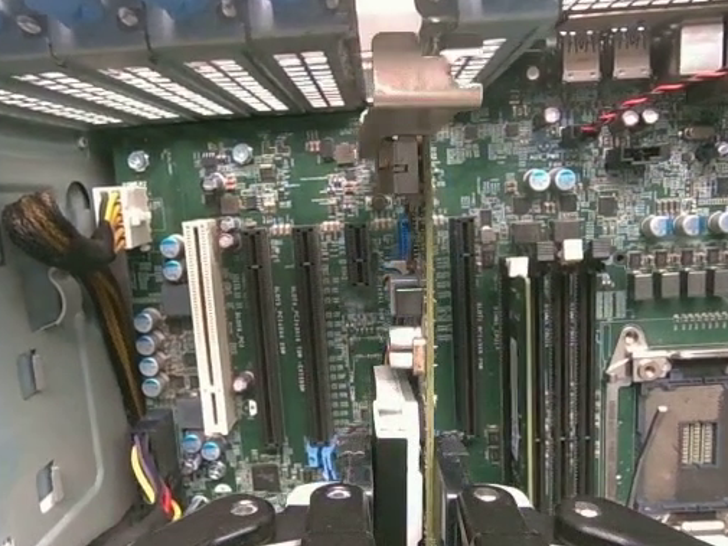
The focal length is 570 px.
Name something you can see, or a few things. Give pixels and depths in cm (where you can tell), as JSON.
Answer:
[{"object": "empty processor socket", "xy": [692, 440], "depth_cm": 23.4}, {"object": "motherboard", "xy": [294, 202], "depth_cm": 22.7}, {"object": "gpu", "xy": [397, 491]}]

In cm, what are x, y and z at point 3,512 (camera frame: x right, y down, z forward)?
(-10.5, 7.0, 16.3)

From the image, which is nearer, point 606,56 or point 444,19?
point 444,19

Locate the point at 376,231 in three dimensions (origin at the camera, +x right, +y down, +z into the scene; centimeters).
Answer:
(0.5, -1.7, 22.8)

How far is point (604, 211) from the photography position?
222 mm

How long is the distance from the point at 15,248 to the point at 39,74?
0.228ft

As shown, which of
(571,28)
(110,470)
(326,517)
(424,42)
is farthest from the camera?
(110,470)

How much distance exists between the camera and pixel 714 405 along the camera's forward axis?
9.06 inches

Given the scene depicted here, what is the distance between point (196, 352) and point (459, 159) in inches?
5.05

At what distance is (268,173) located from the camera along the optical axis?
225mm

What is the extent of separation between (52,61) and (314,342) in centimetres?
14.0

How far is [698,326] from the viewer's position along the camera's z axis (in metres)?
0.228

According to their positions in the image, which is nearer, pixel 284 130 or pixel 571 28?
pixel 571 28

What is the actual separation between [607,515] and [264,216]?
168 millimetres

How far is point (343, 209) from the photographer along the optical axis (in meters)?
0.227

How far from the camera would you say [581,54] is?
200 mm

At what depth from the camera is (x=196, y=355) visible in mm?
237

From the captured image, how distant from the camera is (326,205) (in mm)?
227
